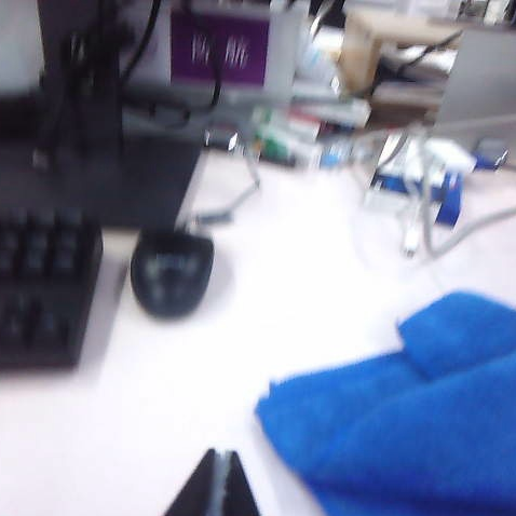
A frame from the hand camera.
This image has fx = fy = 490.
true width of the black mouse seen at x=172, y=261 (inches) = 2.2
real distance the black keyboard seen at x=4, y=280 to the black mouse seen at x=172, y=261 (inches) = 4.3
the black mouse seen at x=172, y=261 distance from viewpoint (inches) = 14.0
